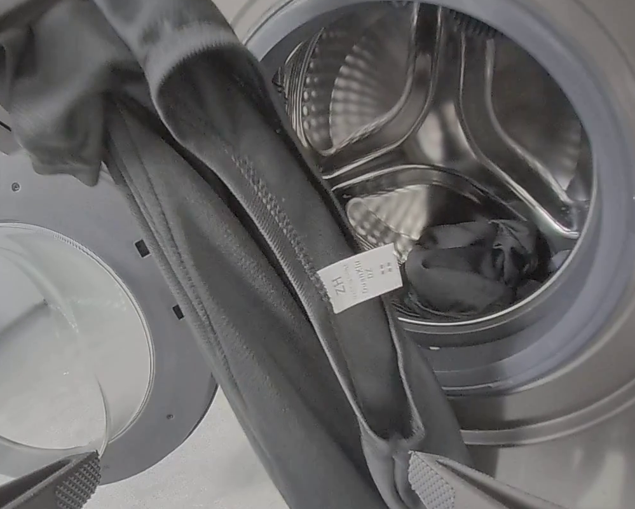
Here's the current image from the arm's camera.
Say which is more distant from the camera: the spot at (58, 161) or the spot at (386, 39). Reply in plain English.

Seen from the camera, of the spot at (58, 161) and the spot at (386, 39) the further one is the spot at (386, 39).

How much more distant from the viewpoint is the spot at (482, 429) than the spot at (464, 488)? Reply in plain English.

With the spot at (464, 488) set to zero depth, the spot at (482, 429) sits at 0.205 meters.

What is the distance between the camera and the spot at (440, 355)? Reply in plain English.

The distance from the camera to the spot at (440, 355) is 0.315 meters.

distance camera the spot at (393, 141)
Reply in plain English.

The camera sees the spot at (393, 141) at a depth of 0.486 meters.

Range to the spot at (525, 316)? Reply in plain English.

Along the camera's viewing axis, the spot at (525, 316) is 0.276 meters out.

